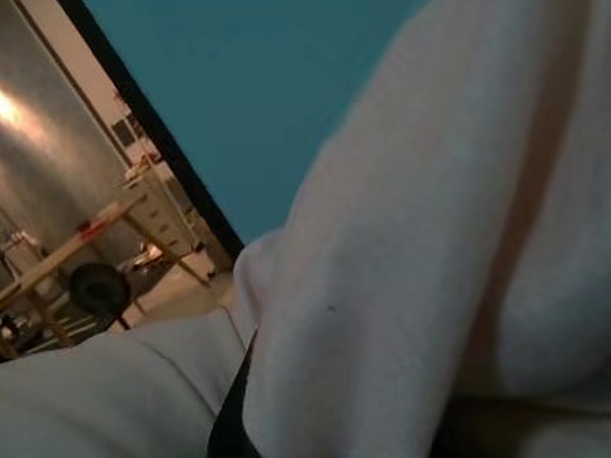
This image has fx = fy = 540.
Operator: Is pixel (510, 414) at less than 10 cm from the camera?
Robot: yes
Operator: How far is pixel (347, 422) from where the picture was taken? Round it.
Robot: 6 cm
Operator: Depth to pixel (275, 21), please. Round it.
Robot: 43 cm
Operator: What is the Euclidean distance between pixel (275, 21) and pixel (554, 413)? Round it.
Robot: 41 cm
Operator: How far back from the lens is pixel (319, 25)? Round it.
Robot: 42 cm
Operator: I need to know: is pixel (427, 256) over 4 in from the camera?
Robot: no
